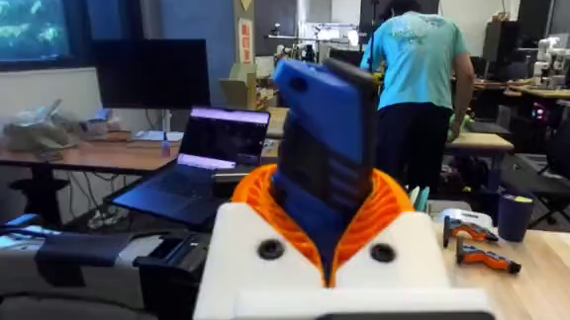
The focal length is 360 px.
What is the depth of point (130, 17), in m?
3.341
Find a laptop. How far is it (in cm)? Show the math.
Pixel: (225, 133)
Opposite edges: (156, 215), (248, 111)
Size in pixels = sqrt((248 - 156)**2 + (215 - 111)**2) = 139 px
Physical size ~ 38.0 cm
Distance from the camera = focal length * physical size / size in pixels = 360 * 38.0 / 139 = 98.4 cm
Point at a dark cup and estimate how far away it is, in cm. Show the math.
Pixel: (513, 213)
Opposite edges: (511, 241), (516, 202)
Size in pixels = sqrt((516 - 511)**2 + (241 - 202)**2) = 39 px
Physical size ~ 9.1 cm
Distance from the camera = focal length * physical size / size in pixels = 360 * 9.1 / 39 = 84.0 cm
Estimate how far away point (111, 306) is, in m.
0.356
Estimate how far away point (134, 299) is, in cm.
34.9
